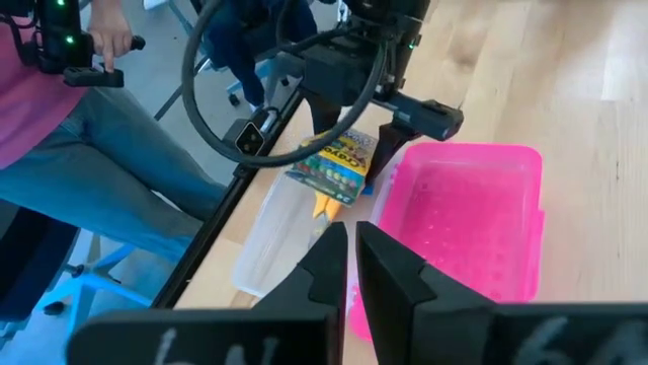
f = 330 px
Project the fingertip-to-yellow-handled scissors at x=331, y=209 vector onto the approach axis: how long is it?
25.5 centimeters.

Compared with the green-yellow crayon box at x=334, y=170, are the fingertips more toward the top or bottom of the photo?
Bottom.

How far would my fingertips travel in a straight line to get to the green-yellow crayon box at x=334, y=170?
19.7 centimeters.

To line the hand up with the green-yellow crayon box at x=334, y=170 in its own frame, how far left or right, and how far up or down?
Right 0.1 centimeters, then down 4.2 centimeters.

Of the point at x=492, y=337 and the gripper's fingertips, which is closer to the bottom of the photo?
The point at x=492, y=337.

